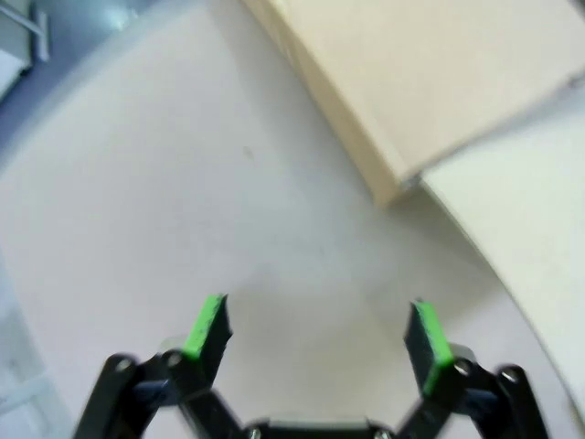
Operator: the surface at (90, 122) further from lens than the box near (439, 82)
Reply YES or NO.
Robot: YES
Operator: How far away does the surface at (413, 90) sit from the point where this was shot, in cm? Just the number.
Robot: 12.6
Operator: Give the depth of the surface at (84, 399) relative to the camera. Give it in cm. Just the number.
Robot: 26.0
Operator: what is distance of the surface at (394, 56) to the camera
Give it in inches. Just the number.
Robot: 5.0
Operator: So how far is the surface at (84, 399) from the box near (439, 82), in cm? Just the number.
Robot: 39.3
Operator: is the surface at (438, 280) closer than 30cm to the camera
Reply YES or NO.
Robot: YES
